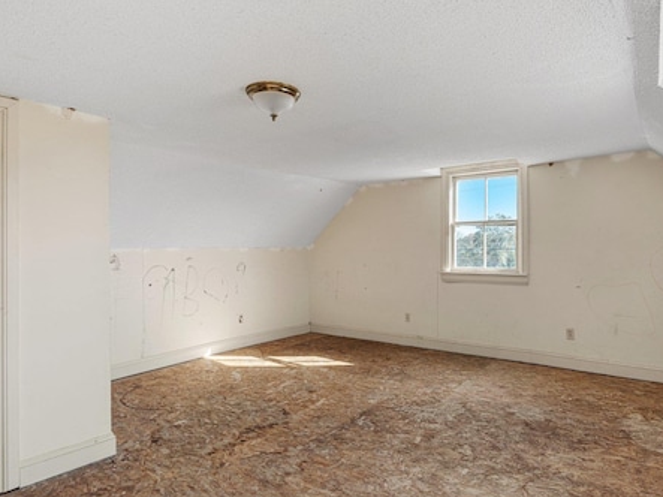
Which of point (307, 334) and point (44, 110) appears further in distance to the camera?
point (307, 334)

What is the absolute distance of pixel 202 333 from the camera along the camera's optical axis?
5.28 m

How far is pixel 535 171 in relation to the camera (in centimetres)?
460

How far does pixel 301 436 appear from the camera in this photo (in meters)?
3.01

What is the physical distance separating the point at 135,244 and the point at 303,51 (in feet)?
11.0

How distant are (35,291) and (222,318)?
296 centimetres

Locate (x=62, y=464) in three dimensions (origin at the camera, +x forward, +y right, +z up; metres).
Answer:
(2.65, -1.51, -1.23)

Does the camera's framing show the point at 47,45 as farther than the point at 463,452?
No

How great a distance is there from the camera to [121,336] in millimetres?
4541

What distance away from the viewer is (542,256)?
179 inches

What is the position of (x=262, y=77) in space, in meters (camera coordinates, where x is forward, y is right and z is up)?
(2.29, -0.33, 0.85)

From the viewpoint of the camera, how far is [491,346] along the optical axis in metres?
4.93

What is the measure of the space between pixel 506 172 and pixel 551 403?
2.50 meters

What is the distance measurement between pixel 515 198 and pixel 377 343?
253 cm

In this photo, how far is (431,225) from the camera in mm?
5431

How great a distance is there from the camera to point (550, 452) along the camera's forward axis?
8.61 ft

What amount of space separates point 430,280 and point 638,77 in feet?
11.8

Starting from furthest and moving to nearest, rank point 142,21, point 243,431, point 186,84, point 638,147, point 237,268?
1. point 237,268
2. point 638,147
3. point 243,431
4. point 186,84
5. point 142,21

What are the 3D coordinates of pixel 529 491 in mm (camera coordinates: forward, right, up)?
(2217, 1028, -1264)

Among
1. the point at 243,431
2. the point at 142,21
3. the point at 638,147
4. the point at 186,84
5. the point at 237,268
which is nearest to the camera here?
the point at 142,21

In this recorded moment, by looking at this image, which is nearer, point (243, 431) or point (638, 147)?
point (243, 431)

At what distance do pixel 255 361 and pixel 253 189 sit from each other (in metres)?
1.89

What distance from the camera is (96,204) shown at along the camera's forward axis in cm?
284
